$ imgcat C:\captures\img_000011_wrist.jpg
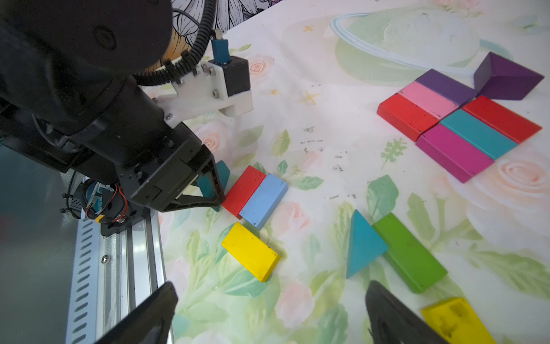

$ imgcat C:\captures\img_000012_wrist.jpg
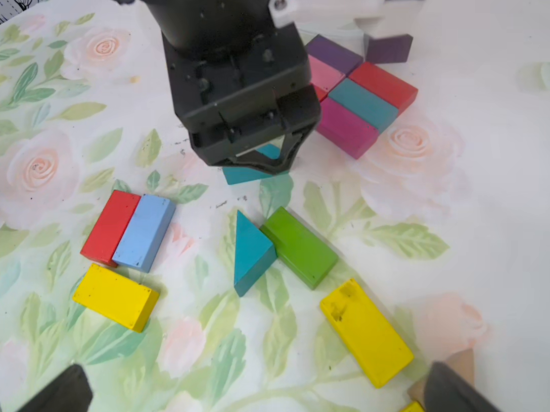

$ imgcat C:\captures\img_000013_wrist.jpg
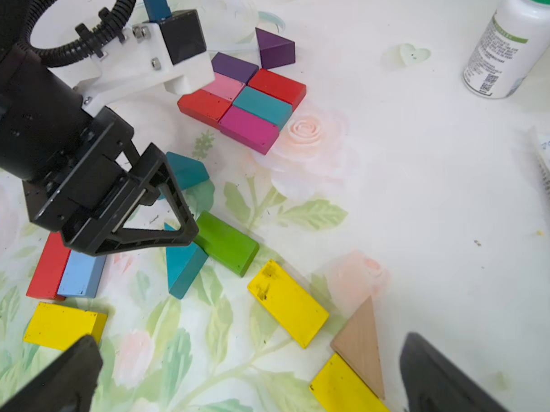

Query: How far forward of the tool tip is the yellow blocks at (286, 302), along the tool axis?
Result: 10.4 cm
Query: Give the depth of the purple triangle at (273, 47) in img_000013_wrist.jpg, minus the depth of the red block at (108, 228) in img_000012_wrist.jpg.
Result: 6.6 cm
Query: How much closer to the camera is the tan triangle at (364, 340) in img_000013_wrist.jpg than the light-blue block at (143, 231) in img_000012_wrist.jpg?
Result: 7.9 cm
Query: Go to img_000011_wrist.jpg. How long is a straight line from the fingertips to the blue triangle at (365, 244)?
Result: 10.7 cm
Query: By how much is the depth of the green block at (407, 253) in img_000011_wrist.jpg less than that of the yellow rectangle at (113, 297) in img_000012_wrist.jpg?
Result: 9.1 cm
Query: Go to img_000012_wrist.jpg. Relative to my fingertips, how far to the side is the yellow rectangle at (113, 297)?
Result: 10.9 cm to the left
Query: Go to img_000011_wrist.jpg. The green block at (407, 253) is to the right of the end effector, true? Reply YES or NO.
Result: YES
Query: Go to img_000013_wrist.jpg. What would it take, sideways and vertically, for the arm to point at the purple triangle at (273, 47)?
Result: 2.6 cm to the right, 5.3 cm up
